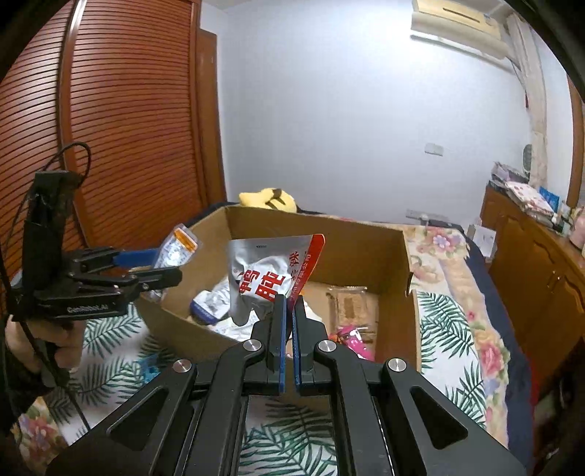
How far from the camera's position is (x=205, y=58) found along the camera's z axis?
1400 mm

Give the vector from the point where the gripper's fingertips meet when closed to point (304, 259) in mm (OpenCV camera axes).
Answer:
(9, -27, 2)

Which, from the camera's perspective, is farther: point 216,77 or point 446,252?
point 216,77

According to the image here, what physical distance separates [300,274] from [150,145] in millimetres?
975

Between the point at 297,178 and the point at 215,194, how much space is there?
782 millimetres

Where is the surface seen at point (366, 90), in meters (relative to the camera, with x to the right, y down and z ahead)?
(0.645, -1.221, 1.414)

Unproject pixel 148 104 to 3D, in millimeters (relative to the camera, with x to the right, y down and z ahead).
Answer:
(-583, -586, 689)

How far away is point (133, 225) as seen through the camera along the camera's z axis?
77.7cm

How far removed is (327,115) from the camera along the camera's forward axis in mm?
1636

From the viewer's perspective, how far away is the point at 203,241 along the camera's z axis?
13.63 inches

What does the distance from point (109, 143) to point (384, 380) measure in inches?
37.45

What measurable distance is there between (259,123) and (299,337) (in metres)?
2.117

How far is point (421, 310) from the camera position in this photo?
31.5 cm

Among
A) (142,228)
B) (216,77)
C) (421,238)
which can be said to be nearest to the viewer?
(142,228)

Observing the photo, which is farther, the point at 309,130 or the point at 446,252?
the point at 309,130

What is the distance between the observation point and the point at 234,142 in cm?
202.7

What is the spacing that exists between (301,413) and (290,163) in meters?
1.985

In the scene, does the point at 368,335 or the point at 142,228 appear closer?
the point at 368,335

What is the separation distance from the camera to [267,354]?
0.075 meters

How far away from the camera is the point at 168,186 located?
936 mm

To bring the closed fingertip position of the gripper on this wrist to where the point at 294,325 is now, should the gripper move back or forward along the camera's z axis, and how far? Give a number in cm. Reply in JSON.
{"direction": "back", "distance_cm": 3.3}

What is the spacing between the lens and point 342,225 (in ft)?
1.087

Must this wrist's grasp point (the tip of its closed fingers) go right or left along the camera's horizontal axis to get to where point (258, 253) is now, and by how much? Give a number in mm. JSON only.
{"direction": "left", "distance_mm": 20}

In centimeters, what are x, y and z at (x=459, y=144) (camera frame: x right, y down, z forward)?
(144.5, -82.5, 132.3)

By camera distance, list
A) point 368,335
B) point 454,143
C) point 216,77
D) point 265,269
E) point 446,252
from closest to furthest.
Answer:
point 265,269
point 368,335
point 446,252
point 454,143
point 216,77

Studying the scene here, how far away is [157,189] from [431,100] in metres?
2.000

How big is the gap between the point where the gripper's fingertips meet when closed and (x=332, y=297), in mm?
242
